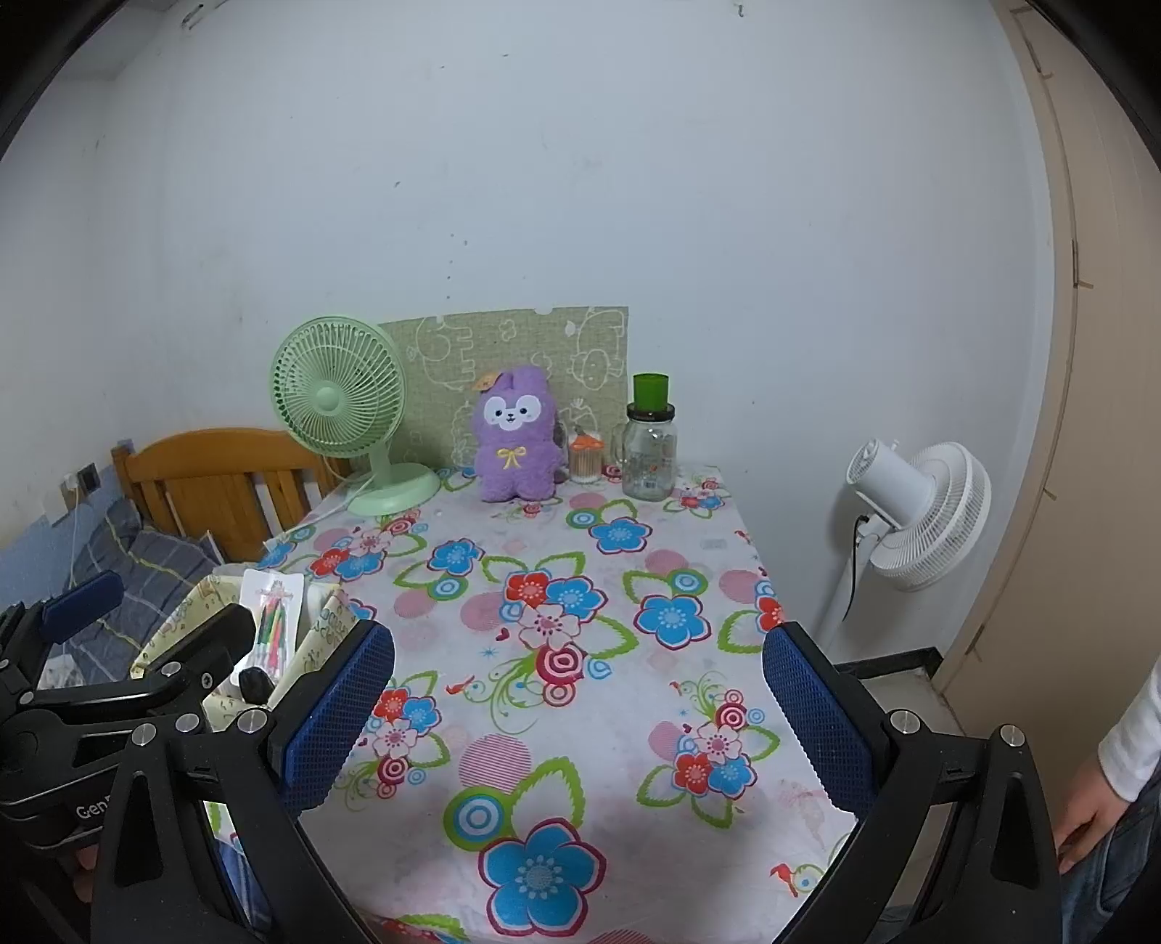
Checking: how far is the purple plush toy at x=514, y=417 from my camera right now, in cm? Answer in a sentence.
Measured from the camera, the purple plush toy at x=514, y=417 is 68.3 centimeters away.

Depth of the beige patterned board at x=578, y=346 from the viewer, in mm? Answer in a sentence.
The estimated depth of the beige patterned board at x=578, y=346 from the camera is 723 millimeters.

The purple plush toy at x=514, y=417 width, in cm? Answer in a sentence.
The real width of the purple plush toy at x=514, y=417 is roughly 12.2 centimeters.

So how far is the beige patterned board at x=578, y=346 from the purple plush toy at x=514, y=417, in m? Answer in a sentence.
The 3D distance between the beige patterned board at x=578, y=346 and the purple plush toy at x=514, y=417 comes to 0.170 meters.

